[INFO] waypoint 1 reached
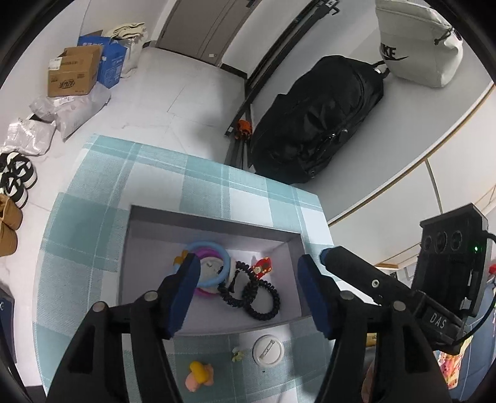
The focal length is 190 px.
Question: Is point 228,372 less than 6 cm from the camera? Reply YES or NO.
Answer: NO.

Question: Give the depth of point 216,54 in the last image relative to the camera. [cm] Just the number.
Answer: 166

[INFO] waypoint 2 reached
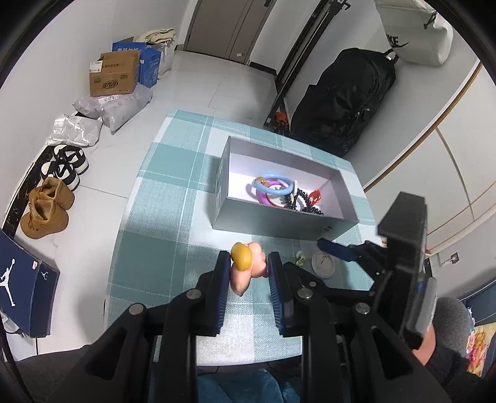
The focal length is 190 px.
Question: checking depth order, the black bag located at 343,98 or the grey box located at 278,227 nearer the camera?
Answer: grey box

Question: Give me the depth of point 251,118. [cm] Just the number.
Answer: 117

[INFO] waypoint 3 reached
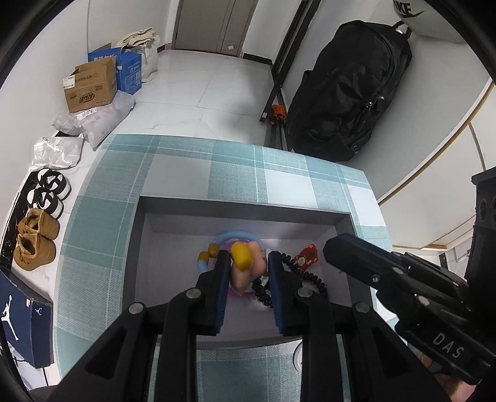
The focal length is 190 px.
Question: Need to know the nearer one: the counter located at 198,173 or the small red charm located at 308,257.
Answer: small red charm

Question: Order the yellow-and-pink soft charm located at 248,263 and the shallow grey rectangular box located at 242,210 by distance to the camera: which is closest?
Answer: yellow-and-pink soft charm

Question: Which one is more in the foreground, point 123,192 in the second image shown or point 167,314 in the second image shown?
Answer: point 167,314 in the second image shown

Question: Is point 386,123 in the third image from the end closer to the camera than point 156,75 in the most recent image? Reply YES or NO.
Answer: YES.

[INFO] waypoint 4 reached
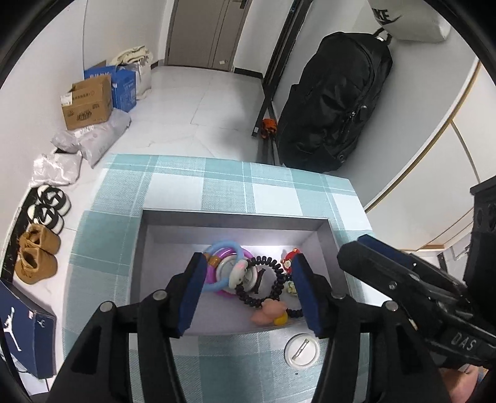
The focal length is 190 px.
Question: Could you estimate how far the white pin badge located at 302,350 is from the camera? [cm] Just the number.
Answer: 16

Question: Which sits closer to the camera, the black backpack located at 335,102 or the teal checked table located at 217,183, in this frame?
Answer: teal checked table

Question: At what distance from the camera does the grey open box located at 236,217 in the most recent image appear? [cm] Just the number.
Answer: 17

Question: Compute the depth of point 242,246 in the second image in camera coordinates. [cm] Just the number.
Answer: 11

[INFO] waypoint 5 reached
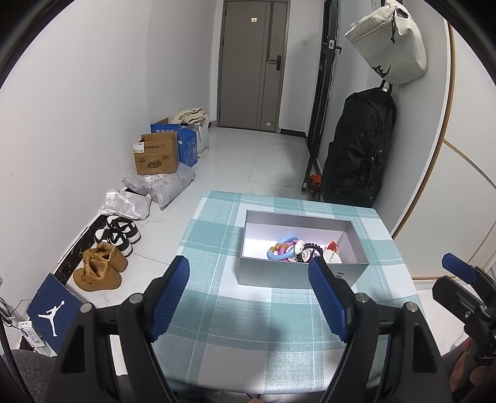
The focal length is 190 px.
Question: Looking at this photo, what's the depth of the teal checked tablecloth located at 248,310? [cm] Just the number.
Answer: 23

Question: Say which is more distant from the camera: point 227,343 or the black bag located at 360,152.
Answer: black bag located at 360,152

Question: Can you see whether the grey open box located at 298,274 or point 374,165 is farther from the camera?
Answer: point 374,165

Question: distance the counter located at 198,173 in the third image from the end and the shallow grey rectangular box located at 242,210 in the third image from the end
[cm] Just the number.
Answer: 10

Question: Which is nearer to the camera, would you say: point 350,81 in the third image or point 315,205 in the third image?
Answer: point 315,205 in the third image

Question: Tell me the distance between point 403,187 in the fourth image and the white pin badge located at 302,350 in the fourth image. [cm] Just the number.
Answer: 42

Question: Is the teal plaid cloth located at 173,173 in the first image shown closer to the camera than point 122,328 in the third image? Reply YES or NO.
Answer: NO.

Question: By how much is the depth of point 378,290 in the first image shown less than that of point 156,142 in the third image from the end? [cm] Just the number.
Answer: 13

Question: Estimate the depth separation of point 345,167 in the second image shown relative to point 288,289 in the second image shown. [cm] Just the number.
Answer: 33

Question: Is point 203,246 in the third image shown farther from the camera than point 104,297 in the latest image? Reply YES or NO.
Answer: NO.

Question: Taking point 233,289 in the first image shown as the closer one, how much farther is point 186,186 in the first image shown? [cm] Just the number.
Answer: 6

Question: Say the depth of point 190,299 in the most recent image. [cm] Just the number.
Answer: 23

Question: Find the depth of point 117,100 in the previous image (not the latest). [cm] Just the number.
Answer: 79

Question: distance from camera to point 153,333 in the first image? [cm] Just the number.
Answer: 5

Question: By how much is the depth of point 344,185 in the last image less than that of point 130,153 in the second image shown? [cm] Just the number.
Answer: 15

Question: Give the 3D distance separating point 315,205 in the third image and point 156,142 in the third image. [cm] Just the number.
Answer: 23

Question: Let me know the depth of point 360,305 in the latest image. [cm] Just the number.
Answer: 6

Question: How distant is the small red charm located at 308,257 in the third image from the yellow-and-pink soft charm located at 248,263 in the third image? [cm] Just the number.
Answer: 10

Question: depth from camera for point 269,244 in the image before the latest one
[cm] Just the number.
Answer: 21

